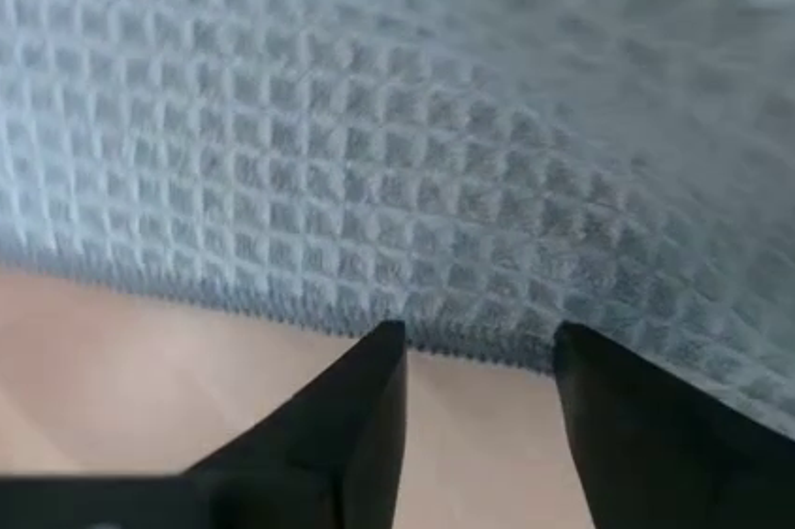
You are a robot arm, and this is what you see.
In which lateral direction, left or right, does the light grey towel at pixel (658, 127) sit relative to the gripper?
right
